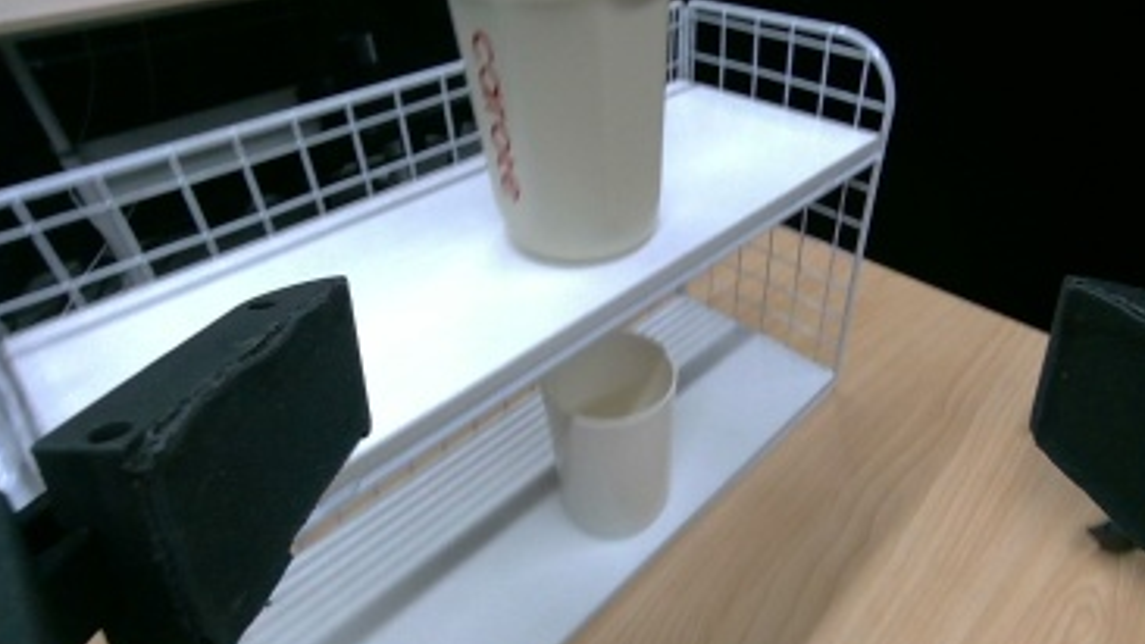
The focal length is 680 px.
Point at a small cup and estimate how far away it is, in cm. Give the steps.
Position in the image: (614, 445)
Edge pixels: (555, 445), (672, 423)
Apparent span = sqrt((672 - 555)^2 + (445 - 423)^2) = 119 px
Real span: about 6.1 cm
Depth = focal length * real span / apparent span = 680 * 6.1 / 119 = 34.9 cm
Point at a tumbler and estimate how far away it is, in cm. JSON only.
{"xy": [574, 114], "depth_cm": 24.0}
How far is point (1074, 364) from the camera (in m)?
0.08
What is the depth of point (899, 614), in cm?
37.3
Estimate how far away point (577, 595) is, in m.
0.36
